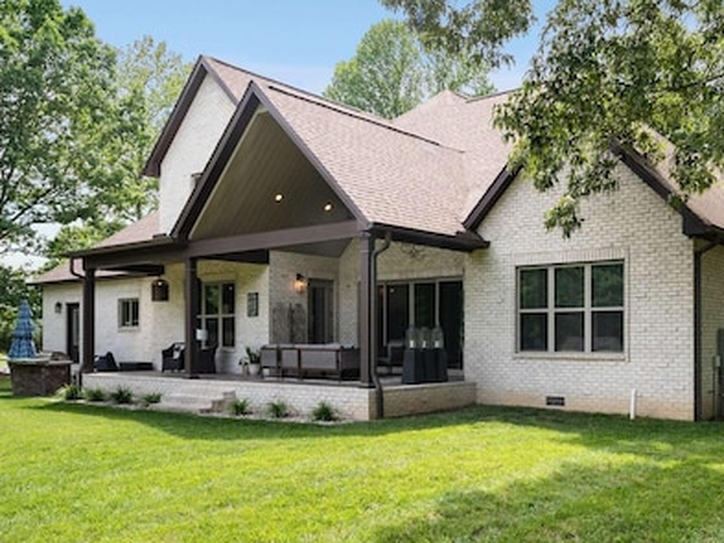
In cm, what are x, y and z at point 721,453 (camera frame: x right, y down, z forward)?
(419, 212, 791)

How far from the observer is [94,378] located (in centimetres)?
1685

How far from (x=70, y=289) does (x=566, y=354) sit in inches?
733

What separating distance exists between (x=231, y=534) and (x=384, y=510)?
1231 mm

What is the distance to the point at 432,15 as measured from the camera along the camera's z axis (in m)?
9.33

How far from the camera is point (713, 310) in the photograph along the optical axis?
453 inches

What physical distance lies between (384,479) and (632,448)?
11.1ft

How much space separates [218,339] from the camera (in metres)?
18.3

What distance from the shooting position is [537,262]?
12.6 m

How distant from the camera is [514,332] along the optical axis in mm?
12926

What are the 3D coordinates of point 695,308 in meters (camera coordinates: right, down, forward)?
(5.30, 0.58, 10.87)

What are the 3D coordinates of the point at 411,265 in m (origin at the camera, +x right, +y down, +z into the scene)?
(1.10, -0.12, 15.37)

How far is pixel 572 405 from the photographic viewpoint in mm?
12135

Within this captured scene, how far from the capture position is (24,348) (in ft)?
62.5

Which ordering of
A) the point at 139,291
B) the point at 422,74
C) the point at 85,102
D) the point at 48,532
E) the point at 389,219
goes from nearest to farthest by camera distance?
the point at 48,532 < the point at 389,219 < the point at 139,291 < the point at 85,102 < the point at 422,74

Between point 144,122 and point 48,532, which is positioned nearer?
point 48,532

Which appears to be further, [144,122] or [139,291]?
[144,122]

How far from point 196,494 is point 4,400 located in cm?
1214

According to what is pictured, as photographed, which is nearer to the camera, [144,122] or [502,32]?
[502,32]

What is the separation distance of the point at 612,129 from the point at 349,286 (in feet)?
28.5

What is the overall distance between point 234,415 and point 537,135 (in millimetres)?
7346

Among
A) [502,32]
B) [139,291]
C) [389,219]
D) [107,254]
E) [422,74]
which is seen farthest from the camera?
[422,74]

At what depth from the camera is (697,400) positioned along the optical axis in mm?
10834
